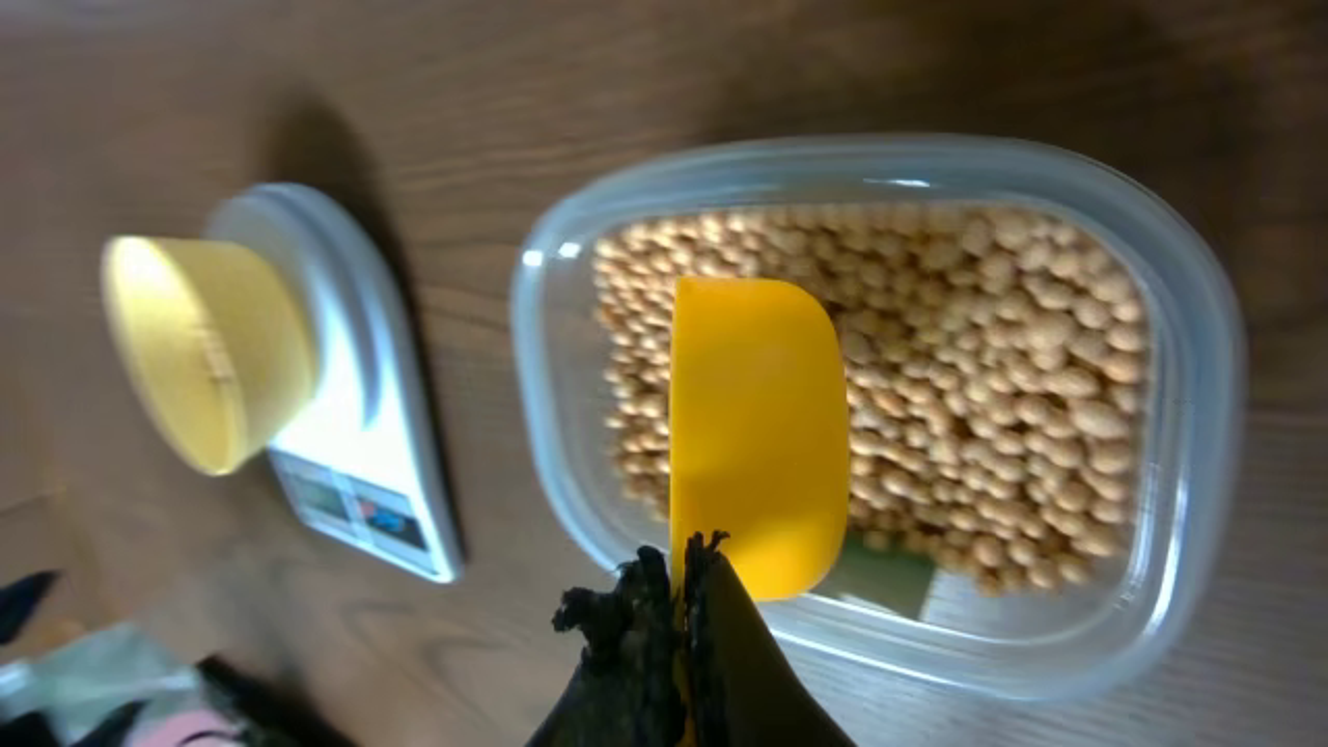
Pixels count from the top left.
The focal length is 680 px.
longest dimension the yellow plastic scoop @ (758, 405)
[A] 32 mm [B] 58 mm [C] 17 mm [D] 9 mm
[B]

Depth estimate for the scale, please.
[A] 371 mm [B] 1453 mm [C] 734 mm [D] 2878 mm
[A]

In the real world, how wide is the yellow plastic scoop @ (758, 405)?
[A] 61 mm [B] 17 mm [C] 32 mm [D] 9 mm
[C]

